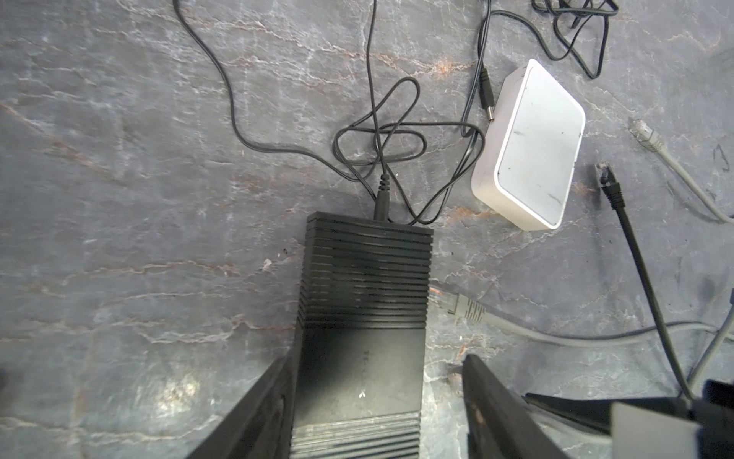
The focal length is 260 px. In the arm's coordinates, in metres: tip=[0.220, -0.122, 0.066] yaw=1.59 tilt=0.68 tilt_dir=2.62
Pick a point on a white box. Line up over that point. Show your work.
White box: pixel (532, 146)
Where the gripper would land: (344, 348)
Error right in the picture ≈ 0.137 m
Error up in the picture ≈ 0.110 m
Picture right, in the arm's axes = (cos(yaw), sin(yaw)) = (cos(1.59), sin(1.59)) = (-0.019, 1.000)
Picture up, in the arm's axes = (-sin(yaw), cos(yaw)) = (-1.000, -0.019)
Move = error right * picture right + error up * picture up = 0.137 * (-0.019, 1.000) + 0.110 * (-1.000, -0.019) = (-0.113, 0.135) m
Target = tip + move = (0.220, -0.122) + (-0.113, 0.135) = (0.107, 0.013) m
Length of the move = sqrt((-0.113)^2 + 0.135^2) = 0.176 m
Lined up before moving (within 0.02 m)? 0.176 >= 0.02, so no
